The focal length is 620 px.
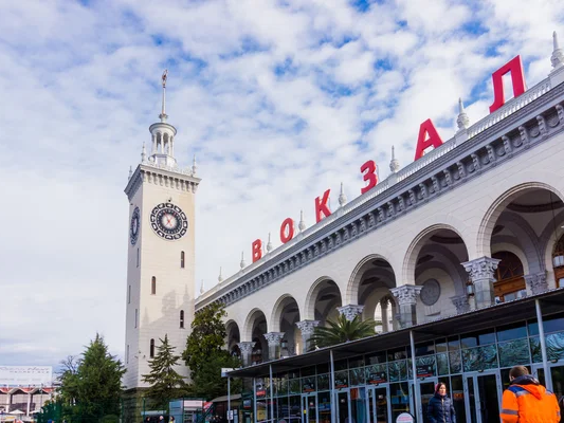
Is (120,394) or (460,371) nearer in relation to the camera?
(460,371)

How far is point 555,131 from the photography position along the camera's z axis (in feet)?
71.0

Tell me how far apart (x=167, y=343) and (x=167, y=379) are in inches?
227

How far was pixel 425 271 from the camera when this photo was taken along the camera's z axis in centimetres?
3466

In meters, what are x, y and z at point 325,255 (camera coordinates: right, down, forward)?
(2.48, 2.51, 35.51)

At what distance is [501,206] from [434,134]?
5.96 m

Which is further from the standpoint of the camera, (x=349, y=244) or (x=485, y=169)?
(x=349, y=244)

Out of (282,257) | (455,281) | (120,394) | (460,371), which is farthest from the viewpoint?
(120,394)

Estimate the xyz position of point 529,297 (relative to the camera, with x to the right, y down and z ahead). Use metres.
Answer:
(5.84, 2.03, 14.62)

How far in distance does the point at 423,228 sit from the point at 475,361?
9.49 meters

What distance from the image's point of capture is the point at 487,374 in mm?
18324

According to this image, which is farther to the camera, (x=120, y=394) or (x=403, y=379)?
(x=120, y=394)

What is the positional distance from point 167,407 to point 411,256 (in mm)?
23171

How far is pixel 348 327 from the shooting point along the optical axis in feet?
95.4

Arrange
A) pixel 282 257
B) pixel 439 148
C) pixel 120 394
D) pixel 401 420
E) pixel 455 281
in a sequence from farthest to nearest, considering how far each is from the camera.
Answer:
pixel 120 394
pixel 282 257
pixel 455 281
pixel 439 148
pixel 401 420

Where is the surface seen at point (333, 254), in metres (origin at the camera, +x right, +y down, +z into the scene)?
(2.89, 2.39, 34.69)

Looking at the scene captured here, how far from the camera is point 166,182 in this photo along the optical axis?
2213 inches

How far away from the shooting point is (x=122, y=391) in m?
51.4

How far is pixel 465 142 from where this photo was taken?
985 inches

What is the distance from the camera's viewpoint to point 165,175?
2206 inches

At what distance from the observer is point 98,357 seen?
47407 millimetres

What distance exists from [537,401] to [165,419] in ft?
124

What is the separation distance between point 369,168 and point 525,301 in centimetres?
1910
